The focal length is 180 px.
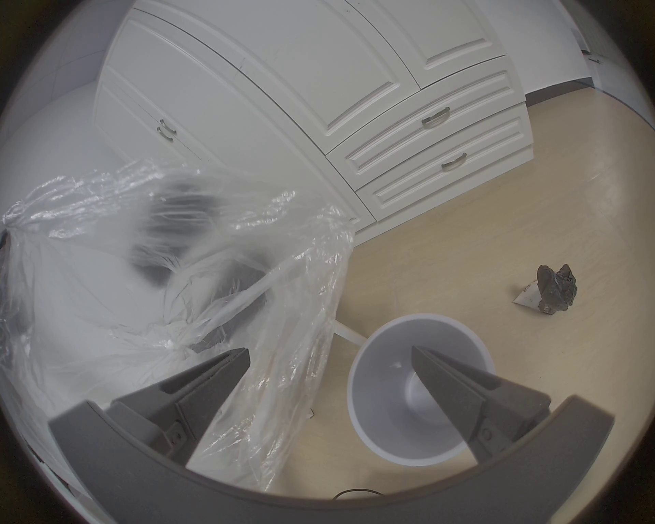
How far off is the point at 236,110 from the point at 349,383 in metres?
0.856

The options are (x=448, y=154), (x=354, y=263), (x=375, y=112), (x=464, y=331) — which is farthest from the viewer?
(x=354, y=263)

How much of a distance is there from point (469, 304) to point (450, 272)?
125 millimetres

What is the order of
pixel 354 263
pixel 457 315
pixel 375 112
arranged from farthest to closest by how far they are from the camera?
pixel 354 263
pixel 375 112
pixel 457 315

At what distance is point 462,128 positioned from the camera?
1.377ft

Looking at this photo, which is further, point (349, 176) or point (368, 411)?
point (349, 176)

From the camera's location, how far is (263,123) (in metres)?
0.505

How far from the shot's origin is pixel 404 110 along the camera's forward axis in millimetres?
429

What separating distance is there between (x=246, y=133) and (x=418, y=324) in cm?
78.5

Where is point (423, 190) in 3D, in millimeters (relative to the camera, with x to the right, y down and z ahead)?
(383, -290, 633)

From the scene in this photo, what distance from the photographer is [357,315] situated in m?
0.656

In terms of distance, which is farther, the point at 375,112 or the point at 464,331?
the point at 375,112

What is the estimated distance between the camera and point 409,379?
0.383 m

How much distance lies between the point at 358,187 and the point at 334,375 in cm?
70.2

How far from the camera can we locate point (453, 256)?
20.27 inches

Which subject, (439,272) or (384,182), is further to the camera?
(384,182)

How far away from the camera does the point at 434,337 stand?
0.279 m

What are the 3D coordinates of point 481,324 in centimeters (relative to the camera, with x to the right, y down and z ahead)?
(39.0, 15.9, 35.0)

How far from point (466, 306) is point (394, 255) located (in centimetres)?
35.1

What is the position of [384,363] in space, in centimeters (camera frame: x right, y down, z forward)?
(11.7, 20.6, 32.5)

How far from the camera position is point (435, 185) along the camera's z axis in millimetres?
607

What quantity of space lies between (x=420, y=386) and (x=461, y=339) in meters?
0.249

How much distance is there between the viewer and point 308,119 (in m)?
0.493
